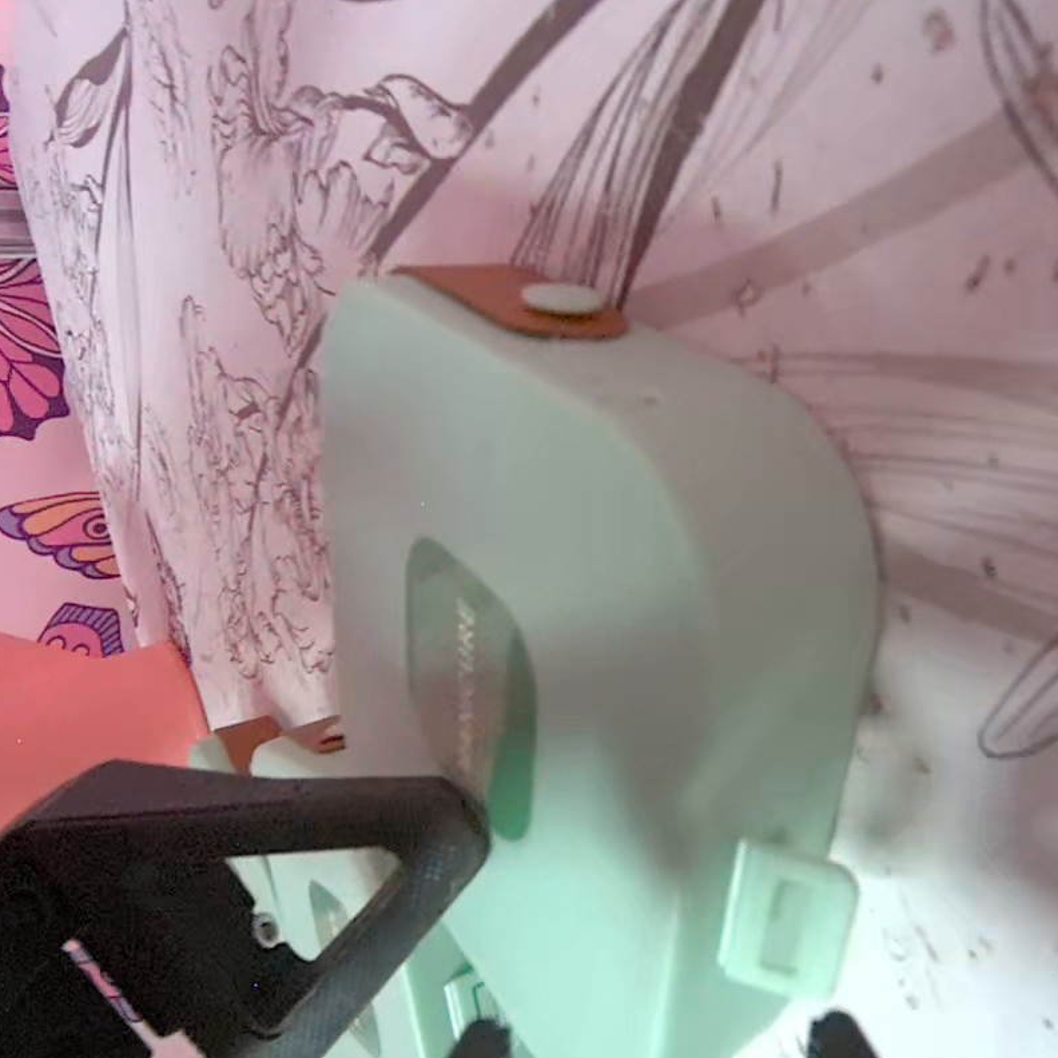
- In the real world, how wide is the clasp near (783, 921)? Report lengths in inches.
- 0.6 in
